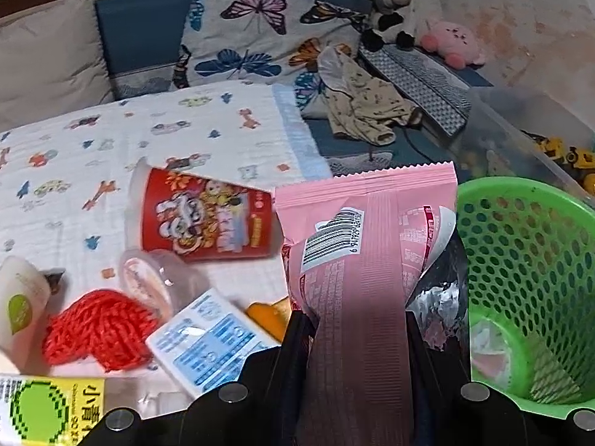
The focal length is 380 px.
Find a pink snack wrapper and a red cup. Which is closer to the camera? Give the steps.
Pink snack wrapper: at (362, 237), depth ~ 13.0 cm
Red cup: at (197, 218), depth ~ 26.8 cm
Compare the depths: 13.0 < 26.8
Closer to the camera: pink snack wrapper
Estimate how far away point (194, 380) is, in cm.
20.1
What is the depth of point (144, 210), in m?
0.249
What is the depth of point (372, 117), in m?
1.072
